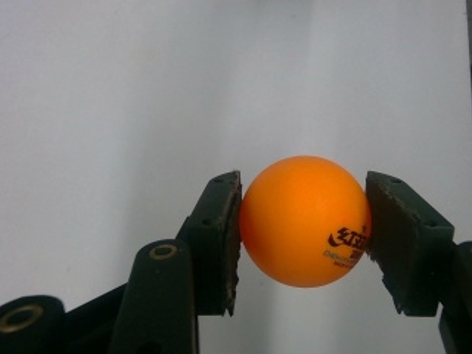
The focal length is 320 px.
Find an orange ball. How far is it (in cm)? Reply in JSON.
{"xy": [304, 220], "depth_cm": 7.9}
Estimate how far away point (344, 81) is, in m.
0.222
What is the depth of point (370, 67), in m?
0.223
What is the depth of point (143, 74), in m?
0.232
